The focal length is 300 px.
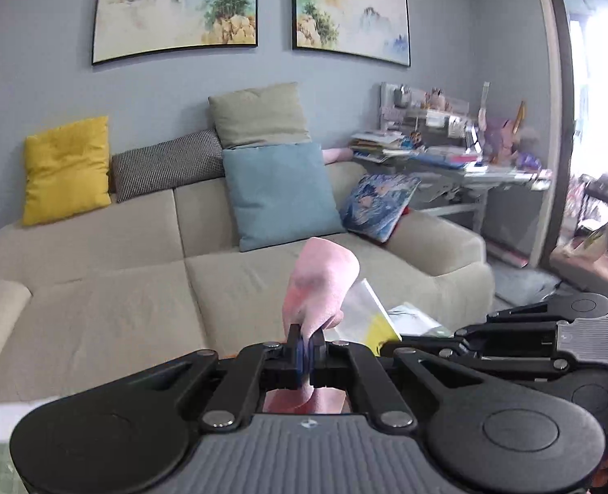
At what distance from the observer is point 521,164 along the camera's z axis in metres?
1.487

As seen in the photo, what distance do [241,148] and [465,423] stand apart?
4.204ft

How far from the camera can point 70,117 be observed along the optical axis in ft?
3.138

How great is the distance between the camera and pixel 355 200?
4.255ft

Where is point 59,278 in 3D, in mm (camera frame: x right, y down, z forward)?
(-990, 115, 925)

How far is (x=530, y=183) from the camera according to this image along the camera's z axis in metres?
1.374

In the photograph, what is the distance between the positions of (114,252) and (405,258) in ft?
3.698

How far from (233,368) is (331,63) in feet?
5.496

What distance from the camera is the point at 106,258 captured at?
1.013 m

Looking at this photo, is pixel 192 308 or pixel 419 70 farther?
pixel 419 70

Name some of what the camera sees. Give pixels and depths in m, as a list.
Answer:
- blue cushion [281, 196]: 1.185 m
- beige sofa [125, 247]: 1.046 m
- patterned cushion [376, 207]: 1.200 m

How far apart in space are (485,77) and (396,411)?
2.588 meters

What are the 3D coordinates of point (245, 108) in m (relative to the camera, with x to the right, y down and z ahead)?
(-0.262, -0.619, 1.239)

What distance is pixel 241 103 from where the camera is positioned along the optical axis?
1.230 metres

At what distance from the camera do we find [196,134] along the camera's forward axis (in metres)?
1.222

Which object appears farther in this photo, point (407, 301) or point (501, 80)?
point (501, 80)

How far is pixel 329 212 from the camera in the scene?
4.159 feet

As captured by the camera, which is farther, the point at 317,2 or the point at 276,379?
the point at 317,2
